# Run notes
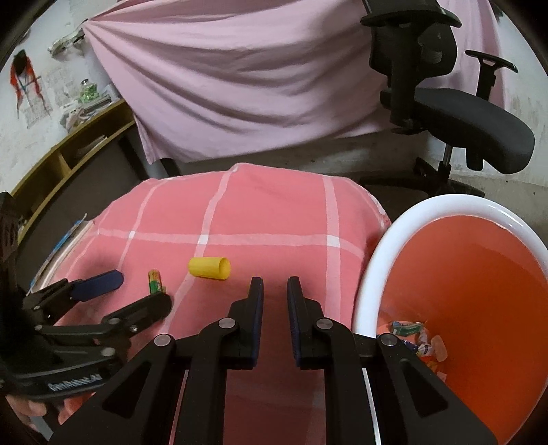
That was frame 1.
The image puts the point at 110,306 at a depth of 140 mm.
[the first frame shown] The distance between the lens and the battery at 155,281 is 149 mm.
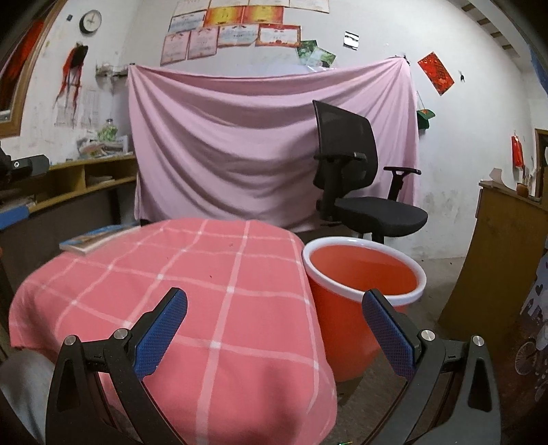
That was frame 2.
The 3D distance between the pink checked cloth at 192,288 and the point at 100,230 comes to 392 mm.
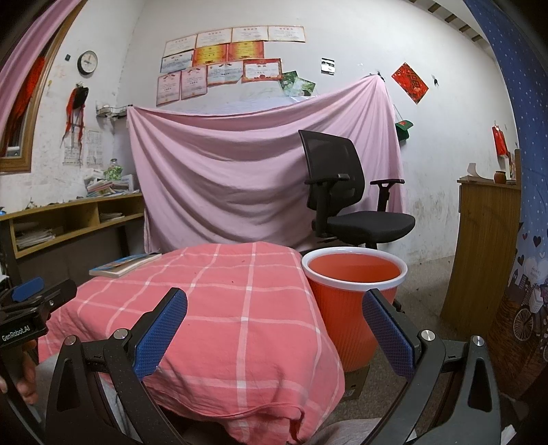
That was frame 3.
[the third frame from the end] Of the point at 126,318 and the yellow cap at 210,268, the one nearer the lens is the point at 126,318.
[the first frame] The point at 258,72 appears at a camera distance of 645 mm.
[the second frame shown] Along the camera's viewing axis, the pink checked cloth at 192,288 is 259 mm out.
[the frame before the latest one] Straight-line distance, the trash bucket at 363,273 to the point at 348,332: 223 mm.
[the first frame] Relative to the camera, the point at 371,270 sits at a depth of 130 mm.
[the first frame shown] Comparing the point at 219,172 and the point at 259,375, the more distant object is the point at 219,172.
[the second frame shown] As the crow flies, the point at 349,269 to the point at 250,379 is 441 mm.
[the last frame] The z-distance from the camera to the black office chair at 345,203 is 1239 mm.
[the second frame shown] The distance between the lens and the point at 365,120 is 1039 mm.
